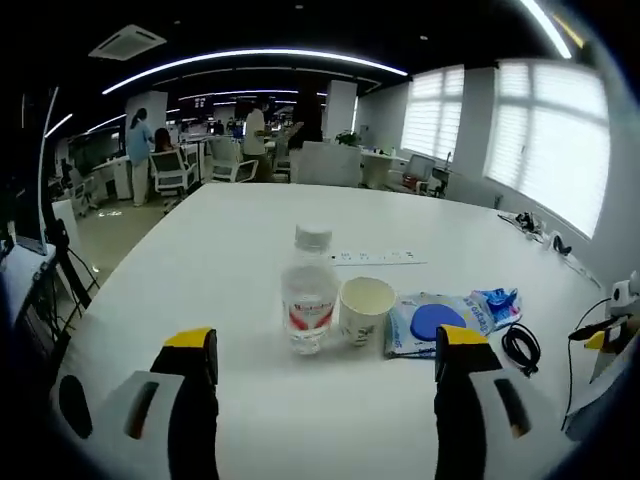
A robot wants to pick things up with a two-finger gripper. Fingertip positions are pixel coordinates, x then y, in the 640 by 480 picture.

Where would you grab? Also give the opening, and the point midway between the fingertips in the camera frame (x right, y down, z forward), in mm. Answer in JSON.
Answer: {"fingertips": [[281, 252], [339, 268]], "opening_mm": 54, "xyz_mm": [-15, 20, 182]}

